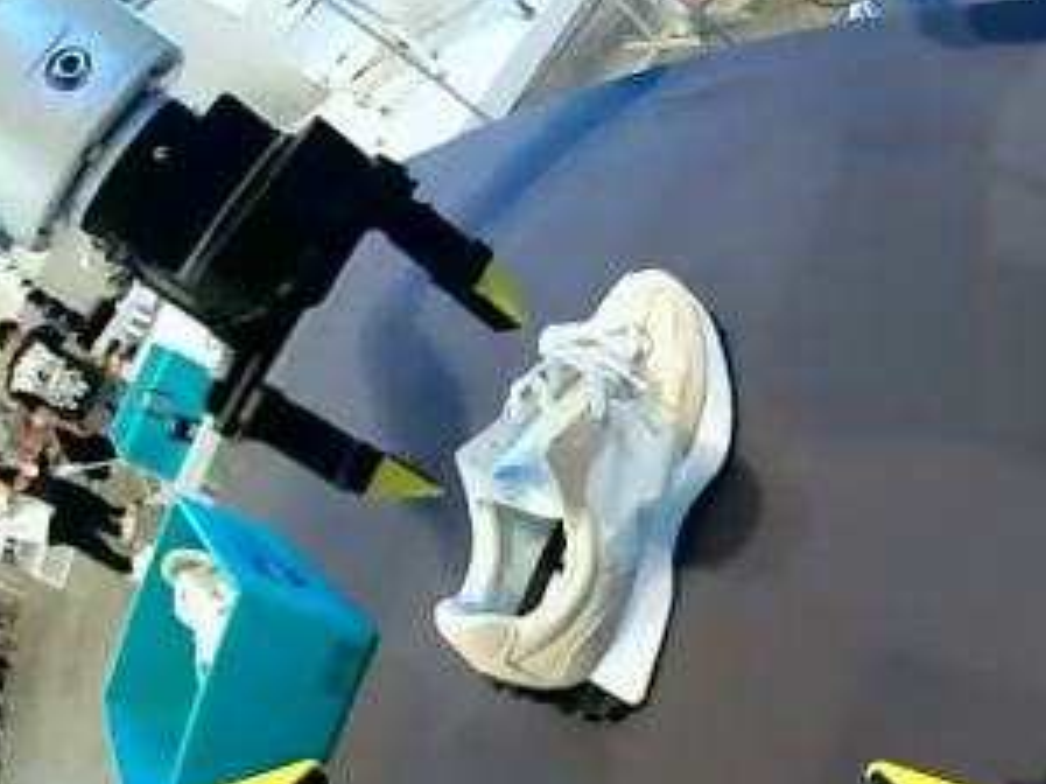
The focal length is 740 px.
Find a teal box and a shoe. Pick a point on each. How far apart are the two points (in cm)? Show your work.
Teal box: pixel (173, 383), depth ≈ 149.4 cm
Shoe: pixel (592, 463), depth ≈ 39.3 cm
Gap in the image plane ≈ 100.8 cm
Depth gap = 149.4 - 39.3 = 110.1 cm
Straight-line distance = √(gap in the image plane² + depth gap²) = √(100.8² + 110.1²) = 149.3 cm
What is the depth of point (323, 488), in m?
0.82
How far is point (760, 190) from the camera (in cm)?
52.3
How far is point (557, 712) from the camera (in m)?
0.46
